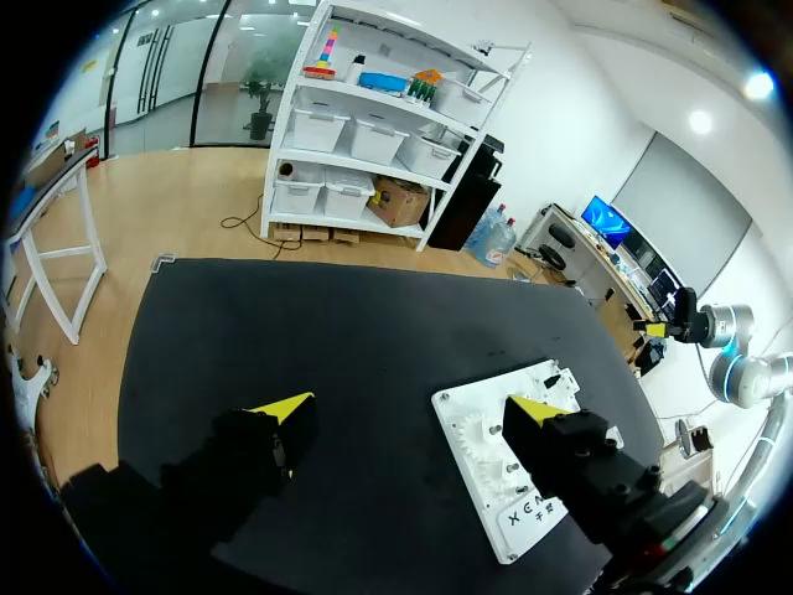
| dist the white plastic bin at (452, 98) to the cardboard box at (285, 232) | 123.3cm. |
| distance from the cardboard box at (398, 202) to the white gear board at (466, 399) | 144.9cm. |
